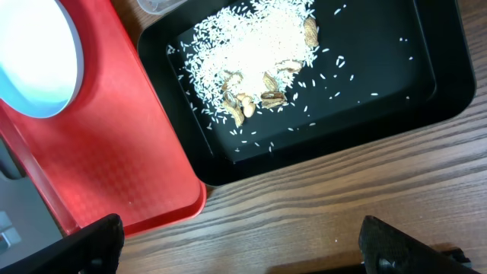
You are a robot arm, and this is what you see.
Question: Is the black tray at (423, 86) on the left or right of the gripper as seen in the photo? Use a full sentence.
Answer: In the photo, the black tray at (423, 86) is found to the right of the gripper.

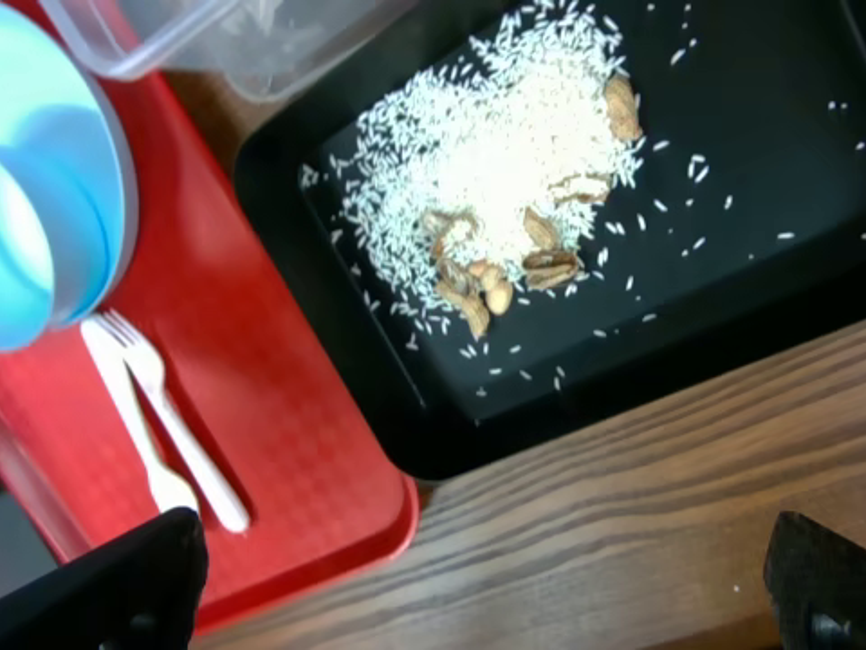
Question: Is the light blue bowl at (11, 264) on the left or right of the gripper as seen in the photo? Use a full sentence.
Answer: In the photo, the light blue bowl at (11, 264) is found to the left of the gripper.

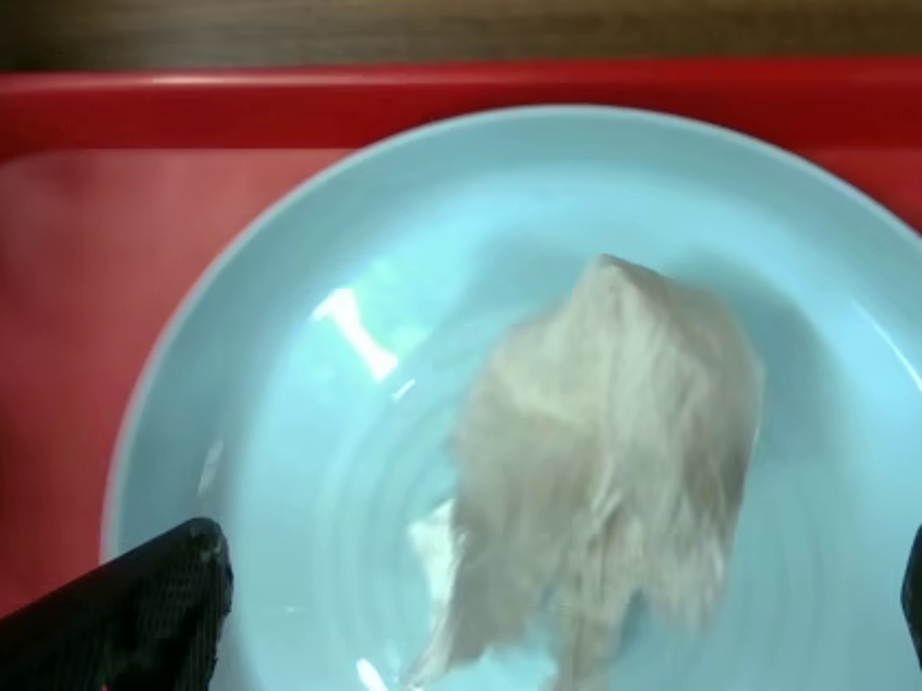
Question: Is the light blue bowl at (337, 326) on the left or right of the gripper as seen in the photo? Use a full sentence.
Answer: In the photo, the light blue bowl at (337, 326) is found to the left of the gripper.

